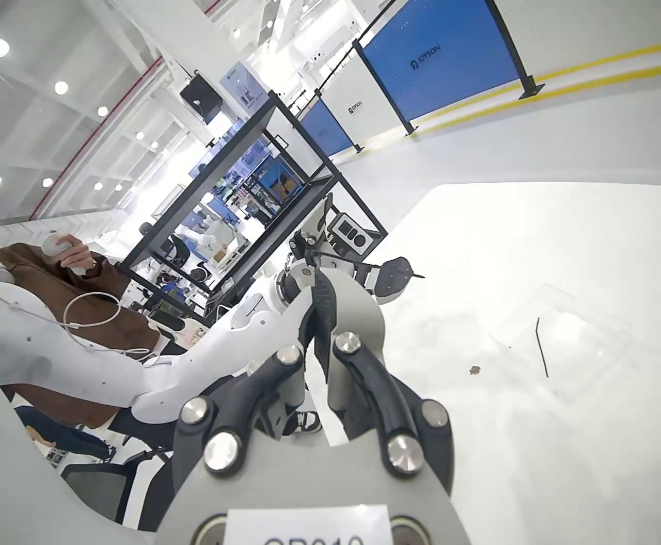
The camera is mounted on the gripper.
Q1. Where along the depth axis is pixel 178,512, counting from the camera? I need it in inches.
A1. 2.0

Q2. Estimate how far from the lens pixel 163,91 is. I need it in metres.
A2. 3.634

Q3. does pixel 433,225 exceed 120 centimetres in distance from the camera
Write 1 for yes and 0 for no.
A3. 0

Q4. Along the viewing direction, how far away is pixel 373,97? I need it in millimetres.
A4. 2439

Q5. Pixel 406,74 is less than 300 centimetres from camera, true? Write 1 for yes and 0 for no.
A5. 1

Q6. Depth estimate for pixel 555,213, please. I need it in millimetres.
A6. 370

